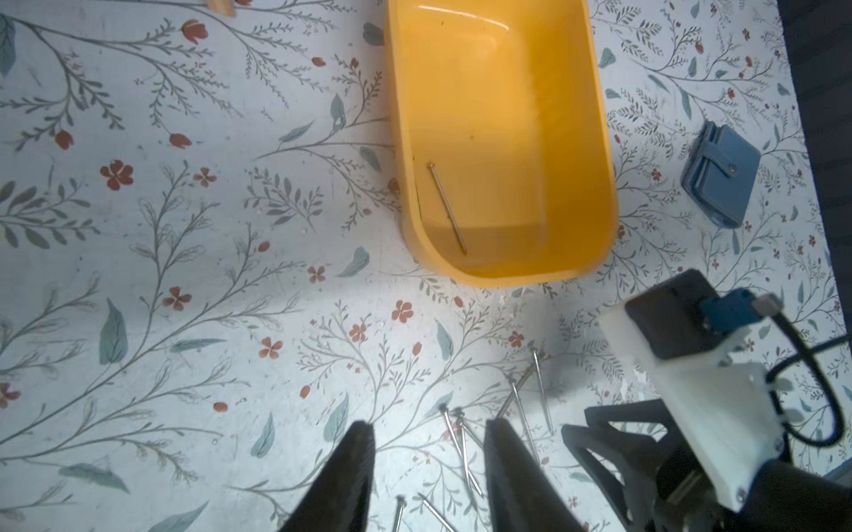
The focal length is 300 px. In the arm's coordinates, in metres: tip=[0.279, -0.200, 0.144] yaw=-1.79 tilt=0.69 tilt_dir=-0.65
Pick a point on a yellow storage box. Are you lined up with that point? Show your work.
Yellow storage box: at (508, 114)
Going straight down, the gripper lands at: (367, 367)
Gap right in the image ≈ 0.124 m
Gap up in the image ≈ 0.207 m
Image right, in the arm's axes = (cos(yaw), sin(yaw)) = (cos(-1.79), sin(-1.79)) = (-0.217, -0.976)
Image up, in the arm's axes = (-sin(yaw), cos(yaw)) = (0.976, -0.217)
Move = gap right · image right + gap up · image up = 0.124 · (-0.217, -0.976) + 0.207 · (0.976, -0.217) = (0.175, -0.166) m
Target = tip + move = (0.279, -0.200) + (0.175, -0.166) = (0.454, -0.366) m
Distance to move = √(0.175² + (-0.166)²) = 0.241 m
Lined up (within 0.02 m)? 0.241 ≥ 0.02, so no
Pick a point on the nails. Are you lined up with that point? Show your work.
Nails: at (463, 442)
Going straight down, the gripper lands at: (367, 367)
Gap right in the image ≈ 0.076 m
Gap up in the image ≈ -0.058 m
Image right, in the arm's axes = (cos(yaw), sin(yaw)) = (cos(-1.79), sin(-1.79)) = (-0.217, -0.976)
Image up, in the arm's axes = (-sin(yaw), cos(yaw)) = (0.976, -0.217)
Move = gap right · image right + gap up · image up = 0.076 · (-0.217, -0.976) + (-0.058) · (0.976, -0.217) = (-0.073, -0.062) m
Target = tip + move = (0.279, -0.200) + (-0.073, -0.062) = (0.206, -0.262) m
Distance to move = √((-0.073)² + (-0.062)²) = 0.096 m
Lined up (within 0.02 m)? 0.096 ≥ 0.02, so no
